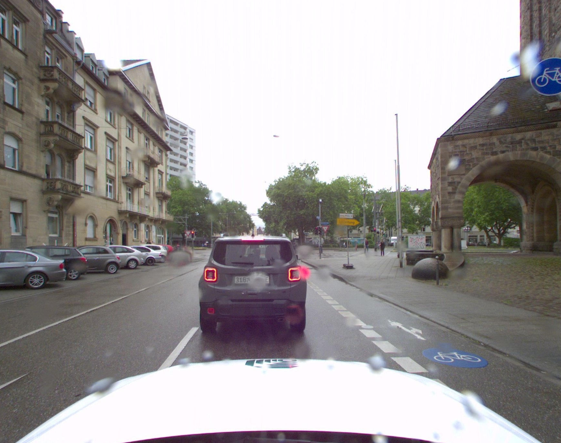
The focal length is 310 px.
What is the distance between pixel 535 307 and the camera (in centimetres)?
692

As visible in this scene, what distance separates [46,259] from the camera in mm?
11146

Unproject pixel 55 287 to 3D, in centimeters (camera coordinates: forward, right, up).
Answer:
(1141, -857, -250)

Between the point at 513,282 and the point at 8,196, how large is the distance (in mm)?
23771

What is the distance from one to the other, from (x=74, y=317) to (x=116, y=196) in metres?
26.8

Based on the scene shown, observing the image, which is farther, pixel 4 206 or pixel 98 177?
pixel 98 177

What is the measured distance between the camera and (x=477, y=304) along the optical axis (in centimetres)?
738

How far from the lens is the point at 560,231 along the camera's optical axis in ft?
54.2

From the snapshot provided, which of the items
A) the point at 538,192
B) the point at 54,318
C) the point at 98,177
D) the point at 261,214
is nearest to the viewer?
the point at 54,318

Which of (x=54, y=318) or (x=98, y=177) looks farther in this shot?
(x=98, y=177)

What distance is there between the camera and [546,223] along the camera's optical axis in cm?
1923

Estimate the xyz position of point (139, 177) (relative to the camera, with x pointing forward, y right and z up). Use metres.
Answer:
(33.96, -15.52, 4.66)

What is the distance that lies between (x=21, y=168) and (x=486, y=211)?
68.0 m

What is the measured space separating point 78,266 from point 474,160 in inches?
779

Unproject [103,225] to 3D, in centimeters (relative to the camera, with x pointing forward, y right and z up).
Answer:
(2743, -1591, -38)

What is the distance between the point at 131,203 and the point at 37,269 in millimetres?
21810

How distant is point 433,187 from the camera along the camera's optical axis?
22160 mm

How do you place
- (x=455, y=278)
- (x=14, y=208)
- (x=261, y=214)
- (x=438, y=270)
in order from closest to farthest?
1. (x=438, y=270)
2. (x=455, y=278)
3. (x=14, y=208)
4. (x=261, y=214)

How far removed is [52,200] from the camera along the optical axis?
19779 mm

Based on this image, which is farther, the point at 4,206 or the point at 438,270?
the point at 4,206

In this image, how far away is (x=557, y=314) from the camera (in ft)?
20.7

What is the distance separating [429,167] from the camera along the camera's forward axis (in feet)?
77.5

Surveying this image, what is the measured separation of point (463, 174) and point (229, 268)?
16051 millimetres
